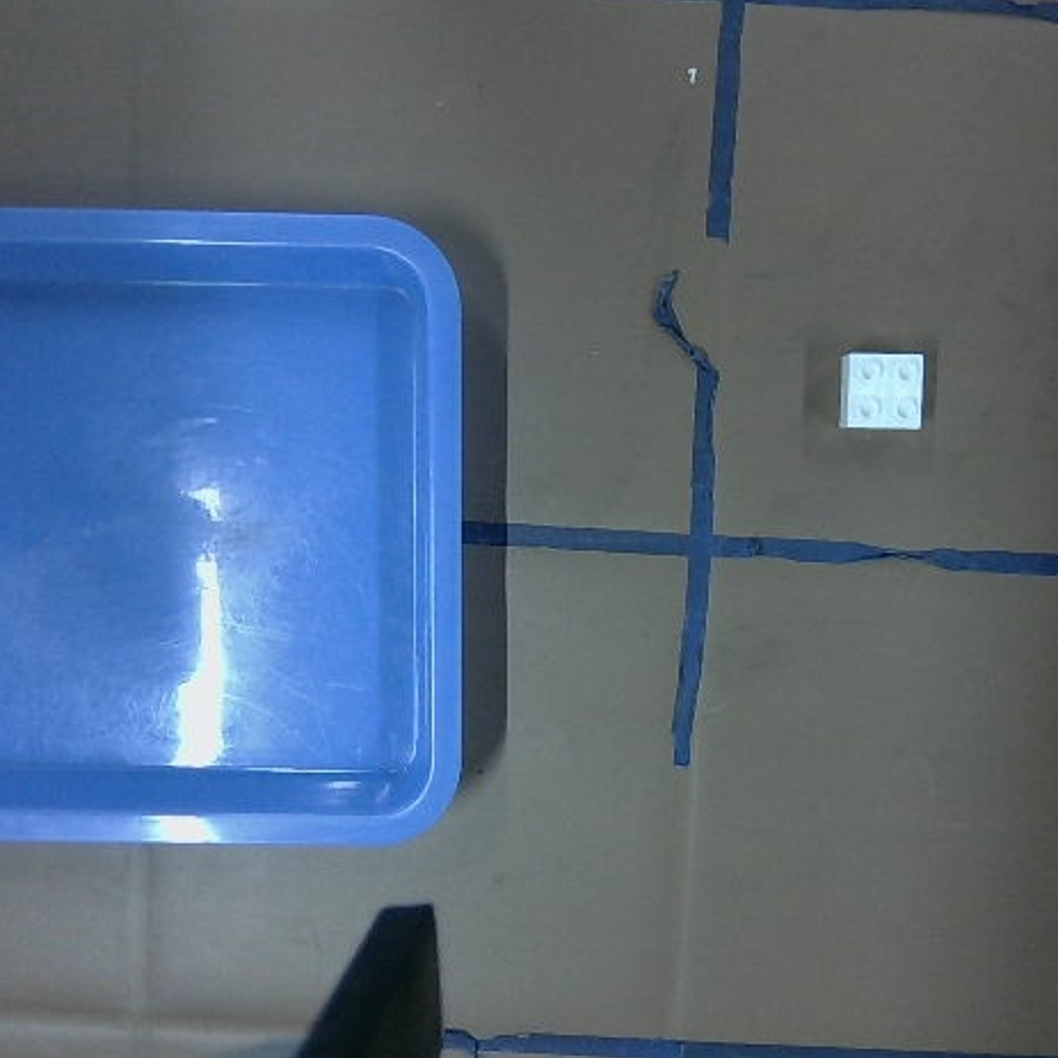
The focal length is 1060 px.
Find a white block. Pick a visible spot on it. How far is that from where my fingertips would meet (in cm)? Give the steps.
Where the fingertips would meet: at (756, 931), depth ≈ 16.0 cm
White block: at (883, 387), depth ≈ 45.2 cm
Ahead = object depth − fingertip depth = 45.2 − 16.0 = 29.2 cm
Right of the fingertips ≈ 7.4 cm
Down from the fingertips ≈ -12.3 cm
Distance = √(ahead² + right² + down²) = √(29.2² + 7.4² + (-12.3)²) = 32.5 cm
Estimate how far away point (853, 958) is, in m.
0.497
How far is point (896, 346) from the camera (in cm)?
47.0
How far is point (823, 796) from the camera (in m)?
0.489
